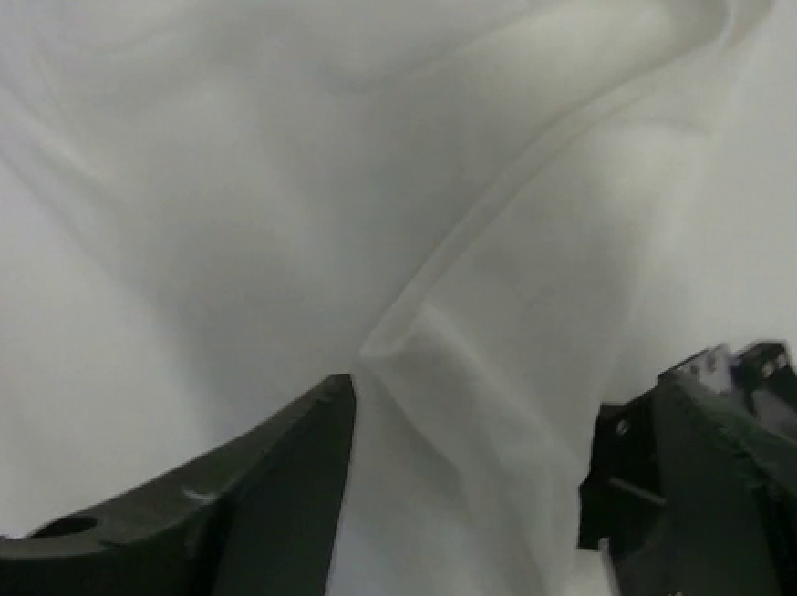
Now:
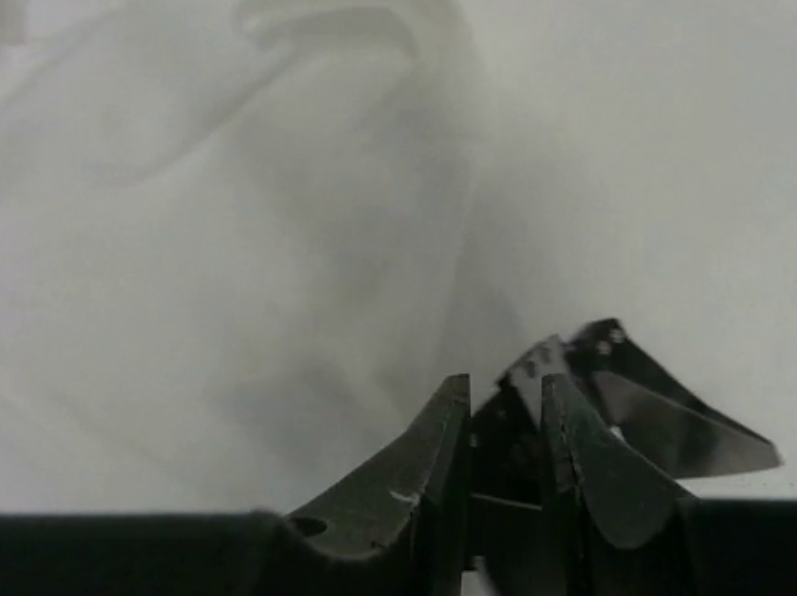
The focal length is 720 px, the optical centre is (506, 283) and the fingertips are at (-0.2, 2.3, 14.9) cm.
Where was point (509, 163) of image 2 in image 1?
[719, 165]
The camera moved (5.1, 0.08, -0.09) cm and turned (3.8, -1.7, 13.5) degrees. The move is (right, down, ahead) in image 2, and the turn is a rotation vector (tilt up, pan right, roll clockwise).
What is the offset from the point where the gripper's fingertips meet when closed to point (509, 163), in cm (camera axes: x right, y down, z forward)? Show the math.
Same point in image 1: (719, 165)
Lens distortion: small
Without the rotation = (719, 165) rotated by (-3.8, 1.7, -13.5) degrees = (712, 164)
Disparity in x = 712 - 509 = 203 px
Pixels from centre = 712 - 506 = 206 px
Depth = (focal length * move right - pixels from centre * move ahead) / disparity = (720 * 5.1 - 206 * (-0.09)) / 203 = (3672 - (-18.54)) / 203 = 3690.54 / 203 = 18.2 cm
Right of the camera = (x - centre x) * depth / focal length = (509 - 506) * 18.2 / 720 = 0.1 cm
Down from the camera = (y - centre y) * depth / focal length = (163 - 283) * 18.2 / 720 = -3.0 cm
From the fingertips = (right, down, depth) - fingertips = (0.1, -3.0, 18.2) - (-0.2, 2.3, 14.9) = (0.3, -5.3, 3.3) cm
Between the fingers? no
